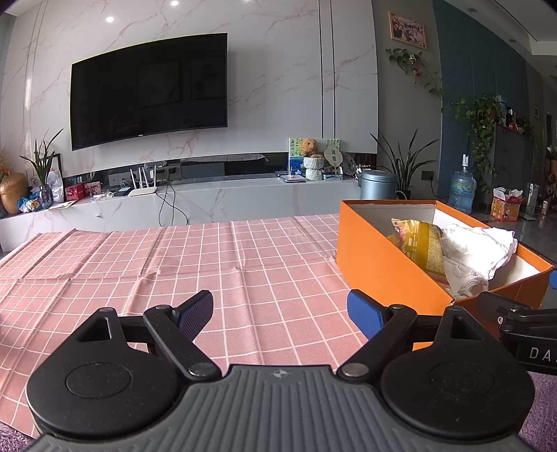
Report the point-to-point distance between point <396, 272> and point <382, 72>. Use cm. Just the number. 216
Find the depth of point <345, 213>. Use cm. Just the number. 40
Is point <382, 72> nearer to the camera than point <396, 272>, or the other way round? point <396, 272>
Which one's further back, point <232, 126> or point <481, 212>? point <481, 212>
